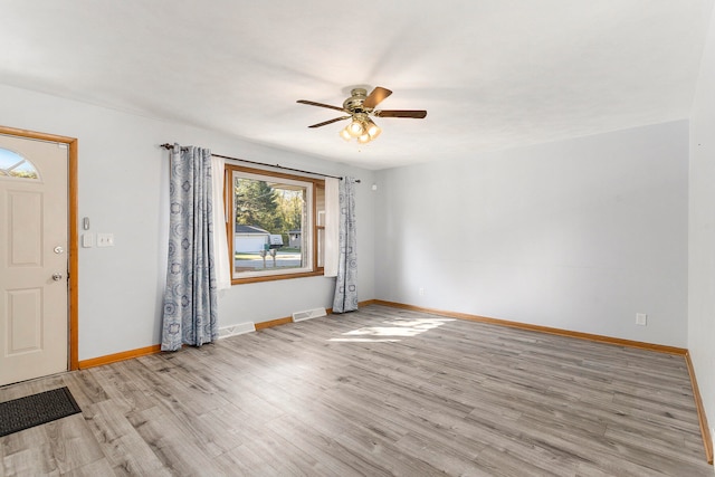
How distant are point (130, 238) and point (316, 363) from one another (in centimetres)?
233

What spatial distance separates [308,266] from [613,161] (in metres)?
4.30

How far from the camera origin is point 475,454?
6.78 feet

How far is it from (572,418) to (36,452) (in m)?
3.43

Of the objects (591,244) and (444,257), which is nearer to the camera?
(591,244)

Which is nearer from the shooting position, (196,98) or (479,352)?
(196,98)

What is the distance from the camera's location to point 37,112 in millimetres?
3135

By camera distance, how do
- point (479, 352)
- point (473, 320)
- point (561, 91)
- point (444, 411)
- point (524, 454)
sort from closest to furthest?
point (524, 454) → point (444, 411) → point (561, 91) → point (479, 352) → point (473, 320)

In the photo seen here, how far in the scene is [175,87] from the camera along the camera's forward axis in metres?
3.00

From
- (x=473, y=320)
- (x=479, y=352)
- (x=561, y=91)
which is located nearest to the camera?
(x=561, y=91)

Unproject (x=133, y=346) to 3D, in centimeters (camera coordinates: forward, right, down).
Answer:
(367, -234, 113)

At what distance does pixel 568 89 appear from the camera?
301 centimetres

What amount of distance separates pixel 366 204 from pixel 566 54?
4285 mm

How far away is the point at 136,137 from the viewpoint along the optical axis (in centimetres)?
370

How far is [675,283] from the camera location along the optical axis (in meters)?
3.82

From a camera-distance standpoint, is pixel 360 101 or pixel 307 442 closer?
pixel 307 442

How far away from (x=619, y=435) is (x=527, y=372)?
1.05m

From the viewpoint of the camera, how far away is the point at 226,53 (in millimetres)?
2436

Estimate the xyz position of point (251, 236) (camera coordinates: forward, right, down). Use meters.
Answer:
(4.92, -1.48, -0.03)

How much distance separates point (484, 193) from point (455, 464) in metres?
4.02

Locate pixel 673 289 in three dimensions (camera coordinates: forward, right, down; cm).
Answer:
(383, 343, 56)

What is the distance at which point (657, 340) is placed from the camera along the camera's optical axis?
391 cm

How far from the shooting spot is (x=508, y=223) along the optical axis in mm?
5004
